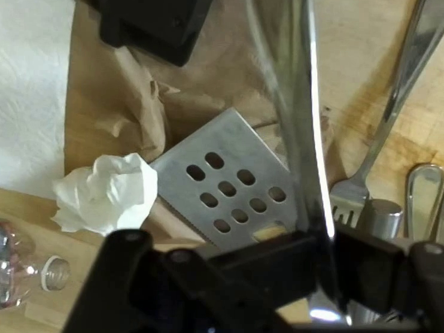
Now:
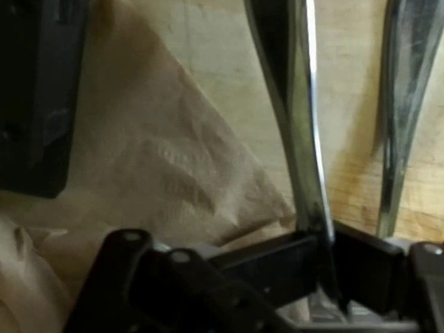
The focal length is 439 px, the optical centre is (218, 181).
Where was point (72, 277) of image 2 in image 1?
[175, 120]
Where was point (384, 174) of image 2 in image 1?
[386, 108]
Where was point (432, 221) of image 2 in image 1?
[414, 147]
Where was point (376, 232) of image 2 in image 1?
[373, 144]
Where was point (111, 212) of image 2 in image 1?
[209, 85]
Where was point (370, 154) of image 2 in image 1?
[383, 90]
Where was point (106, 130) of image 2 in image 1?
[220, 33]
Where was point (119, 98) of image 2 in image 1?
[233, 14]
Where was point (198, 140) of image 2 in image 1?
hidden
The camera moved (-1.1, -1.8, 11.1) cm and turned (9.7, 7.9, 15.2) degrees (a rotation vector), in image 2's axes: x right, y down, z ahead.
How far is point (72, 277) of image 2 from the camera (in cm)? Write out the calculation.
Match in image 1: (175, 120)
Lens distortion: small
Without the rotation = (175, 120) rotated by (-9.7, -7.9, -15.2) degrees = (109, 215)
Shift in y = 215 - 277 = -62 px
Pixels from centre = 215 - 181 = 34 px
Depth = (focal length * move down - pixels from centre * move ahead) / shift = (439 * (-1.8) - 34 * 11.1) / (-62) = (-790.2 - 377.4) / (-62) = -1167.6 / (-62) = 18.8 cm
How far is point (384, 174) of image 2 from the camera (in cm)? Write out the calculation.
Match in image 1: (386, 108)
Lens distortion: small
Without the rotation = (386, 108) rotated by (-9.7, -7.9, -15.2) degrees = (304, 152)
Shift in x = 304 - 384 = -80 px
Pixels from centre = 304 - 218 = 86 px
Depth = (focal length * move right - pixels from centre * move ahead) / shift = (439 * (-1.1) - 86 * 11.1) / (-80) = (-482.9 - 954.6) / (-80) = -1437.5 / (-80) = 18.0 cm
